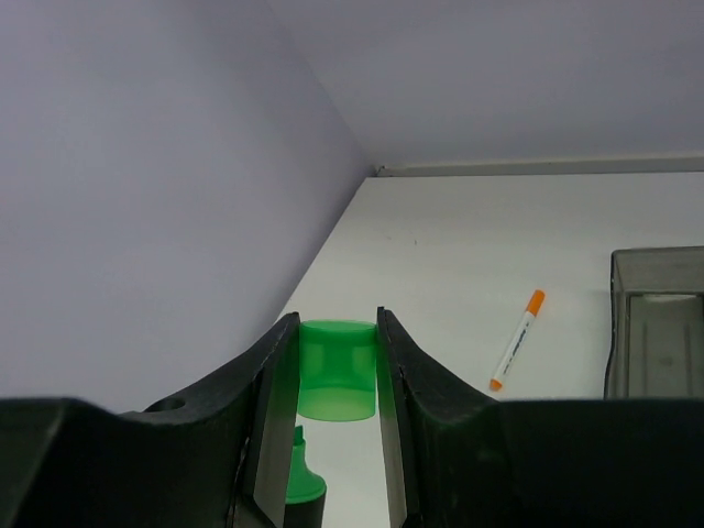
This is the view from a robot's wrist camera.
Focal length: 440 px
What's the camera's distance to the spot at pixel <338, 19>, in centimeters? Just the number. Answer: 60.7
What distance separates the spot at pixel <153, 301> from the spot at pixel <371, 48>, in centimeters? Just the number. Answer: 46.6
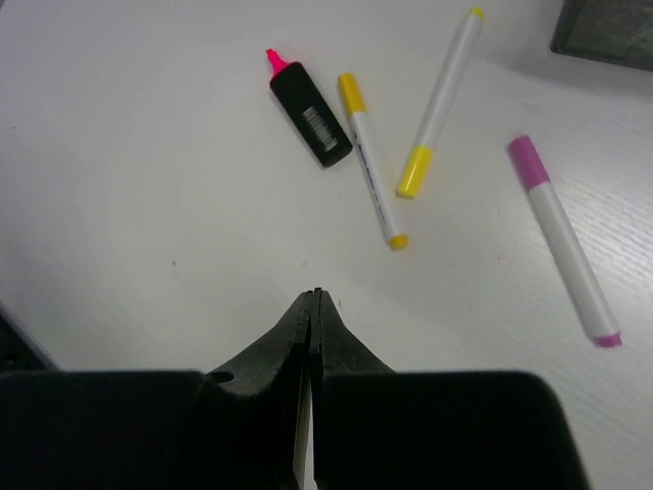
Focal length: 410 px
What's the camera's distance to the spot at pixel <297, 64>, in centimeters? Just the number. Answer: 27.2
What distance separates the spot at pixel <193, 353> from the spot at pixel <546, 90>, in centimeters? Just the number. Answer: 28.6
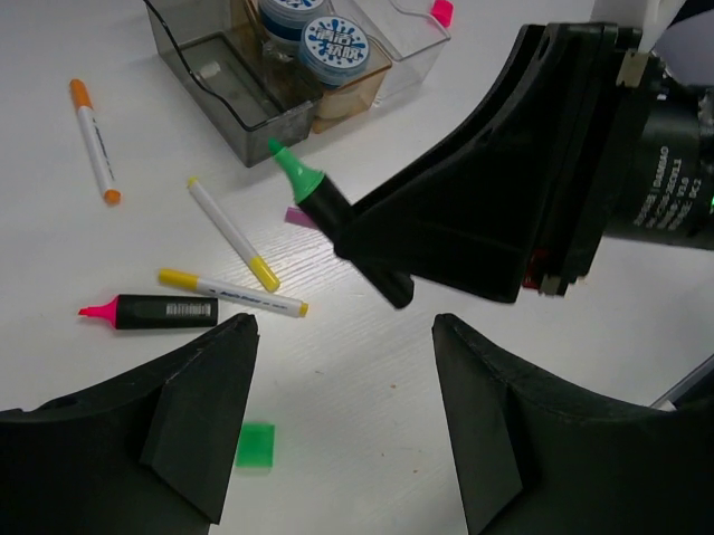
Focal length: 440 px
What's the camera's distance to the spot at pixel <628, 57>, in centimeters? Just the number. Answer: 12.6
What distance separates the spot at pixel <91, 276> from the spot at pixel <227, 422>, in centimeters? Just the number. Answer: 28.3
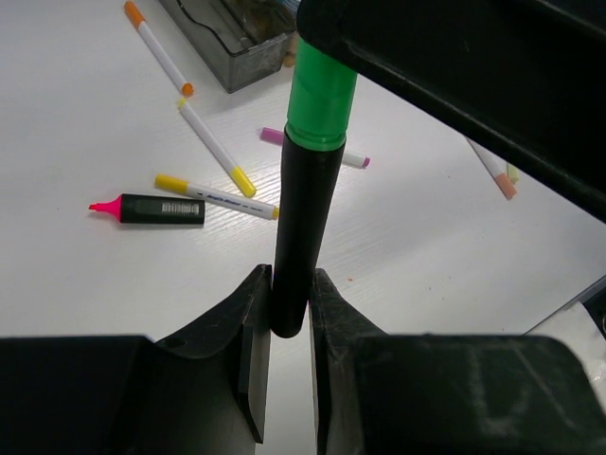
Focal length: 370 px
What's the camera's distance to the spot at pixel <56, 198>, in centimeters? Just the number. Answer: 32.7
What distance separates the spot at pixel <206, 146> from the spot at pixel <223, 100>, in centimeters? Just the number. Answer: 5.9
